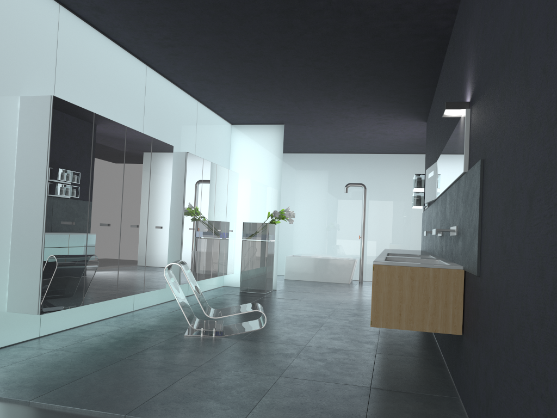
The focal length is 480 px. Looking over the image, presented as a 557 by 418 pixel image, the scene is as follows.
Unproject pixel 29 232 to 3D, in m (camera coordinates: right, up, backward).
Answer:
(-2.52, -0.13, -4.88)

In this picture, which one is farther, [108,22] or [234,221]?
[234,221]

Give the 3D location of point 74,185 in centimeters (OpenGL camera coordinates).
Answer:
(-222, 37, -525)

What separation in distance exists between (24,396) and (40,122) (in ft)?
8.89

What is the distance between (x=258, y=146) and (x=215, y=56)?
4.25 meters

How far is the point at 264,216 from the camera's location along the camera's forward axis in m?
11.0

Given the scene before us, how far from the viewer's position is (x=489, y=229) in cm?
303

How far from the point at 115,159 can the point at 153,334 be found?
220 centimetres

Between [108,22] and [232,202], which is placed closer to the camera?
[108,22]

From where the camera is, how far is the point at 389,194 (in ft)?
46.4

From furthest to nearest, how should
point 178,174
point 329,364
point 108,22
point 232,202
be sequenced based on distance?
point 232,202 → point 178,174 → point 108,22 → point 329,364

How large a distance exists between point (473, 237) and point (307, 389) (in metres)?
1.82

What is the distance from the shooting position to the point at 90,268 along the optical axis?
5578mm

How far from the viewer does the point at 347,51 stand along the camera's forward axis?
6530 mm

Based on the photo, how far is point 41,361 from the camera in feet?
14.6

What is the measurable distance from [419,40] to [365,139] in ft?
20.7

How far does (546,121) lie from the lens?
1934 mm

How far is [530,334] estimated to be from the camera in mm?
2044

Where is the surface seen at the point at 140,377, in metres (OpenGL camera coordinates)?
(-1.18, -1.35, -4.12)

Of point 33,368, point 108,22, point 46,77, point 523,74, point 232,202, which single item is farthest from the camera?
point 232,202

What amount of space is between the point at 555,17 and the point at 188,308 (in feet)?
17.2

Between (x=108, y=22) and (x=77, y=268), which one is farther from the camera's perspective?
(x=108, y=22)

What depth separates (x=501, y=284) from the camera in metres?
2.63
